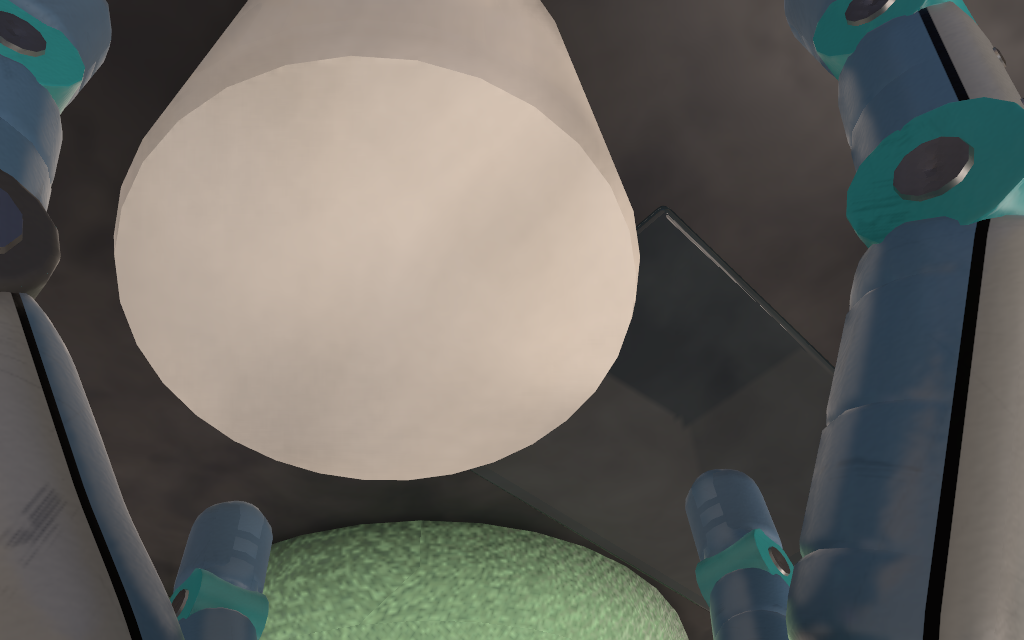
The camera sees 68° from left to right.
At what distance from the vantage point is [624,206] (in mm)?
139

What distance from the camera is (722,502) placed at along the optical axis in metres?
0.148

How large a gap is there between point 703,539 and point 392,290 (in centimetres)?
7.5

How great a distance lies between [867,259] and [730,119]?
0.182 metres

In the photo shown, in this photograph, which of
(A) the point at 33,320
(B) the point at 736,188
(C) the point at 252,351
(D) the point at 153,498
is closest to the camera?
(A) the point at 33,320

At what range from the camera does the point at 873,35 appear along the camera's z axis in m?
0.076

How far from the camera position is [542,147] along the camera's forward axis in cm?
12.7

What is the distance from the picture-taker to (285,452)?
0.165m

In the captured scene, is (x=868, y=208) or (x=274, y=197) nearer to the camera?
(x=868, y=208)

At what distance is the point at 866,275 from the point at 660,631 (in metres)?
0.334

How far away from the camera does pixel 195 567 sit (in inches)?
5.40

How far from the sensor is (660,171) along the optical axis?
23.9 centimetres

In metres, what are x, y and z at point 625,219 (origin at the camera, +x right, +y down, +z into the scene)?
(0.020, -0.018, 0.138)

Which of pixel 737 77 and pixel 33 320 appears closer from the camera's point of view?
pixel 33 320

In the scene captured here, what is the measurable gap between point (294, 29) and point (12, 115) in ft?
0.213

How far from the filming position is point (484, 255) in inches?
5.32

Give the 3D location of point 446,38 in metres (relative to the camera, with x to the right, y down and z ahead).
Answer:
(-0.011, -0.046, 0.124)

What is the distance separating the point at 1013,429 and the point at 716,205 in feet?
0.683

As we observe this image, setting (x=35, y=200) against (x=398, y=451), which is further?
(x=398, y=451)

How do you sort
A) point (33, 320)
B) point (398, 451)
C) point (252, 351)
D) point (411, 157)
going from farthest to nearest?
point (398, 451)
point (252, 351)
point (411, 157)
point (33, 320)

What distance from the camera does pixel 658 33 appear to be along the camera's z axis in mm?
213

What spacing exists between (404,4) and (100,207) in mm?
145

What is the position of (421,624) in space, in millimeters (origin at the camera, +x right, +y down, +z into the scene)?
(-36, 122, 306)
